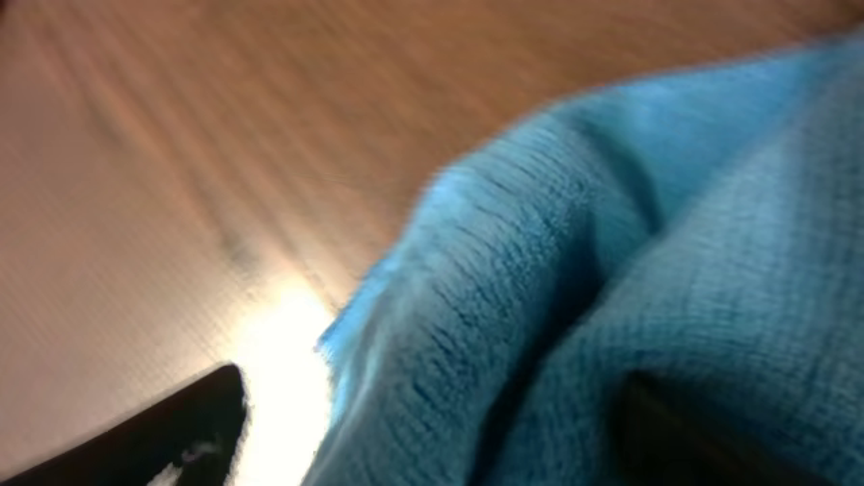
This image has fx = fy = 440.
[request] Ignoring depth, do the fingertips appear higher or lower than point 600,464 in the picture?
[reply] higher
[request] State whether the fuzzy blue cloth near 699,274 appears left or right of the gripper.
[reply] right
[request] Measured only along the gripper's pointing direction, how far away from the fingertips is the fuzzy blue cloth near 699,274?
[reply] roughly 0.9 cm
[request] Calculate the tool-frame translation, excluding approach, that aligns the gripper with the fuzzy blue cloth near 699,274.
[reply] right by 5.7 cm, then up by 2.7 cm
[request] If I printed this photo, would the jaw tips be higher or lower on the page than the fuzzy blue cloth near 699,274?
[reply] lower
